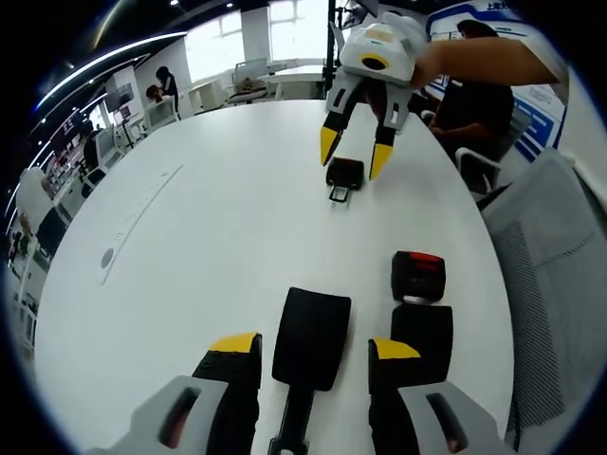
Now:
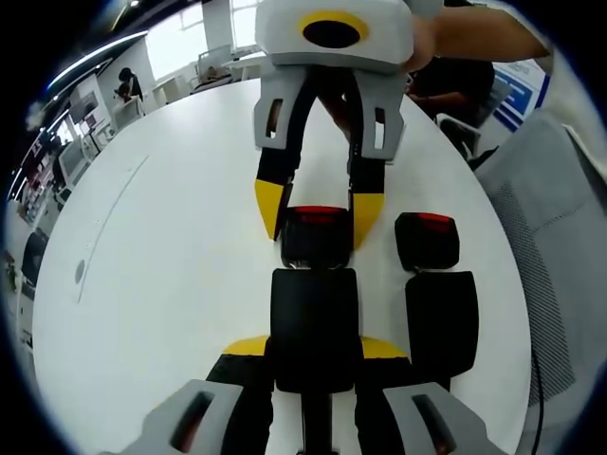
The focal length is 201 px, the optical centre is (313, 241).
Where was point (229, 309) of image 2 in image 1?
[243, 310]
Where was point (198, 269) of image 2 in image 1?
[222, 273]
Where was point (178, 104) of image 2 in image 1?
[215, 114]
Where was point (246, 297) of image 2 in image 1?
[258, 302]
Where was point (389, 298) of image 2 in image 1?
[377, 321]
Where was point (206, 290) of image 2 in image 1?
[226, 291]
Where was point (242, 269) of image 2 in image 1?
[259, 279]
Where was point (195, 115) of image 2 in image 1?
[232, 128]
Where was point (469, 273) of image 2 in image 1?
[449, 308]
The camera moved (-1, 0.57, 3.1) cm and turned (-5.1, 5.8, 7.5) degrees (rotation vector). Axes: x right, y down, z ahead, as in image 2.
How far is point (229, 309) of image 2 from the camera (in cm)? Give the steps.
Match in image 1: (243, 310)
Lens distortion: too large to triangulate
Depth ~ 13.6 cm
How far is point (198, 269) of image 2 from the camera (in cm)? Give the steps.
Match in image 1: (222, 273)
Lens distortion: too large to triangulate
Depth ~ 15.2 cm
